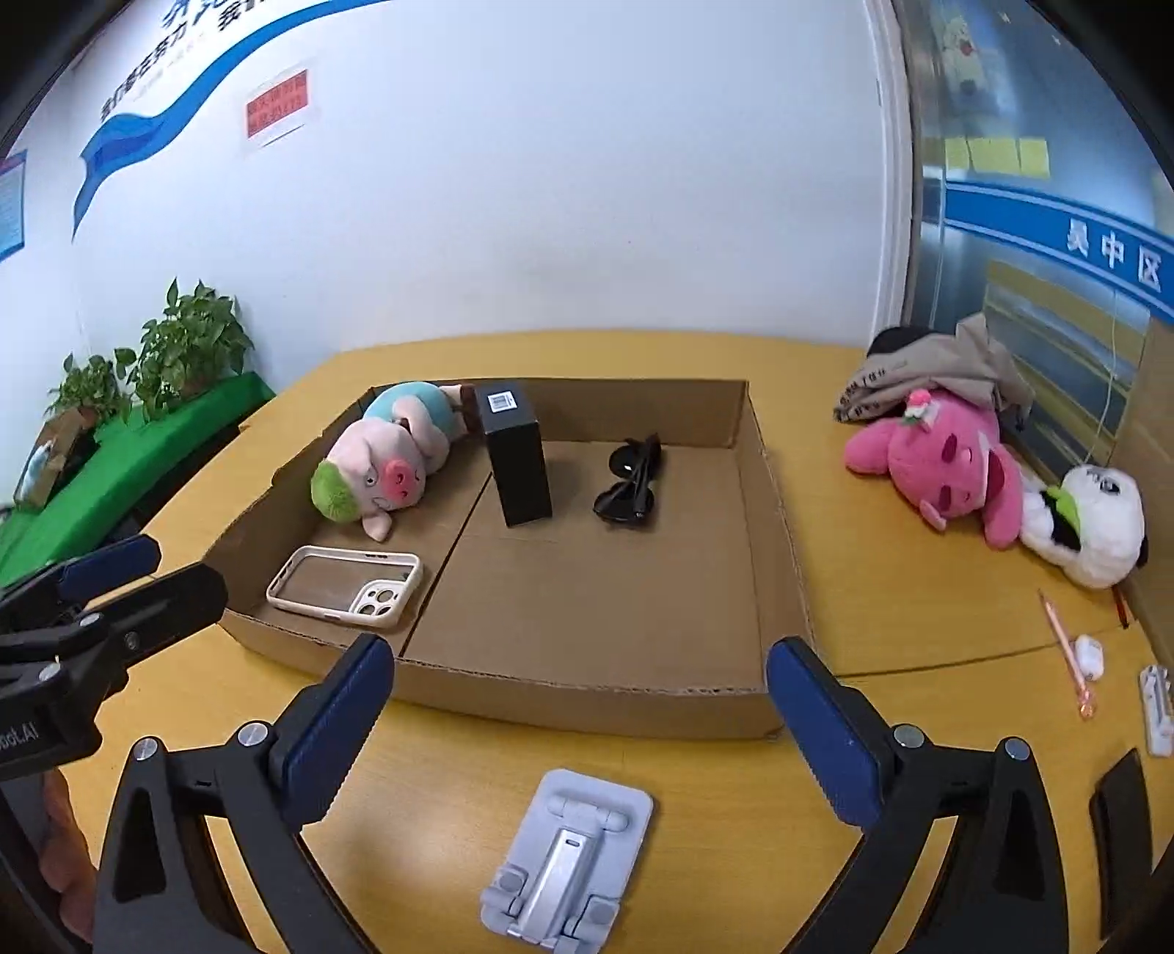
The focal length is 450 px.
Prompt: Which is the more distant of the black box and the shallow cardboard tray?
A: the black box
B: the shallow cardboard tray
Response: A

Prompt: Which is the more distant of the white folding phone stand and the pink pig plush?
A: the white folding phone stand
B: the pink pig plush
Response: B

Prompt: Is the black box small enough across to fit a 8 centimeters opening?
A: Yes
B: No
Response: A

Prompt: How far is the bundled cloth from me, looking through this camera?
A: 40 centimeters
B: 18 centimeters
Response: A

